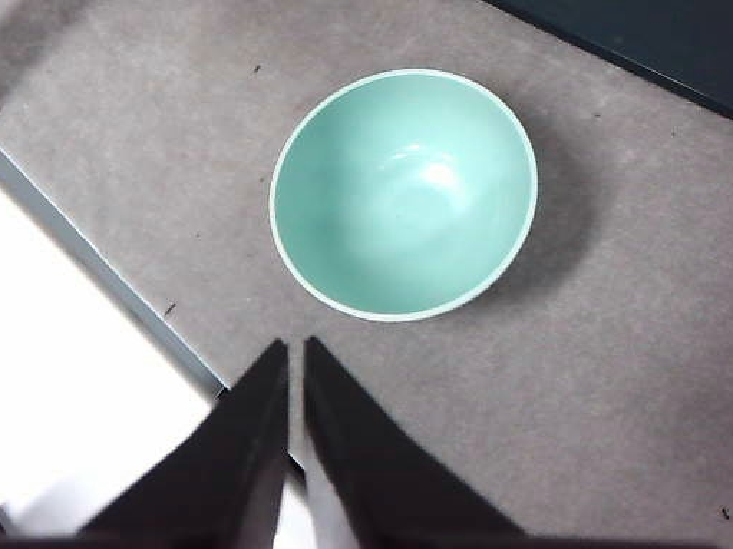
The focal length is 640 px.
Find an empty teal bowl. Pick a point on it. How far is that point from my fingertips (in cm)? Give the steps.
Where the fingertips would meet: pixel (297, 359), depth ≈ 12.3 cm
Empty teal bowl: pixel (405, 191), depth ≈ 34.3 cm
Forward = object depth − fingertip depth = 34.3 − 12.3 = 22.0 cm
Right of the fingertips ≈ 5.9 cm
Down from the fingertips ≈ -3.7 cm
Straight-line distance = √(forward² + right² + down²) = √(22.0² + 5.9² + (-3.7)²) = 23.1 cm
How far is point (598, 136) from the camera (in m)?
0.320
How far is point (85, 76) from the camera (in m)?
0.458
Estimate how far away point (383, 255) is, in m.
0.333
